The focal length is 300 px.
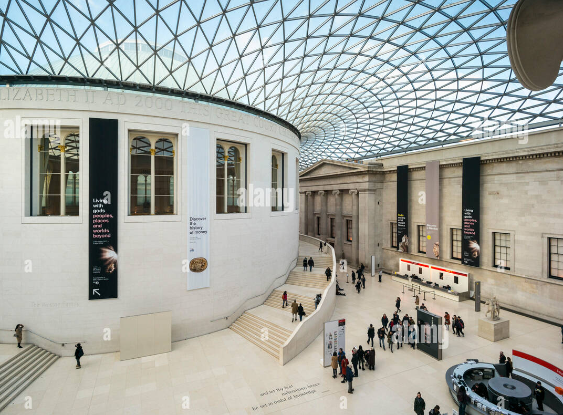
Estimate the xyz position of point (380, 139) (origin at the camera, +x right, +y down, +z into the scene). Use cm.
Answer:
(1432, -982, 4502)

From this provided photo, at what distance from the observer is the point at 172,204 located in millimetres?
17849

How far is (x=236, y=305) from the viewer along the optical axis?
19.8 meters

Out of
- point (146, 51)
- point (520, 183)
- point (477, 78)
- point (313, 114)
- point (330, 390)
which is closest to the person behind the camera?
point (330, 390)

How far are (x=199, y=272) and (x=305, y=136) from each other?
34572 millimetres

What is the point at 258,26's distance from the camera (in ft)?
68.6

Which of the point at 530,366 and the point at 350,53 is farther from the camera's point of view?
the point at 350,53

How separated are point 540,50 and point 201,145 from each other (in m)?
16.5

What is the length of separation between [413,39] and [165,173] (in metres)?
20.4

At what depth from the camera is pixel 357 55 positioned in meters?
25.5

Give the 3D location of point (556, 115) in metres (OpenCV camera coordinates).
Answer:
(26.57, -8.83, 31.00)

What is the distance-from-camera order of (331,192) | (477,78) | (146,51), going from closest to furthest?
(146,51) → (477,78) → (331,192)

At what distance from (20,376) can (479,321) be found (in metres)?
24.6

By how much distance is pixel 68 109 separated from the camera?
608 inches

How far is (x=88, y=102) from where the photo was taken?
1566 centimetres

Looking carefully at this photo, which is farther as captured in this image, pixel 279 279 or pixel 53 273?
pixel 279 279

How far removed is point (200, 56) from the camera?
69.3ft

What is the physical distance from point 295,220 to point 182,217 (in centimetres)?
1324

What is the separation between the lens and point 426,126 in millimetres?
38035

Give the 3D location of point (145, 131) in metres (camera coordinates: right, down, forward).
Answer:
(-8.04, -4.41, 17.25)

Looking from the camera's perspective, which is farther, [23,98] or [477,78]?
[477,78]

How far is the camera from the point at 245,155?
2158cm

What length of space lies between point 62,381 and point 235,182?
14557mm
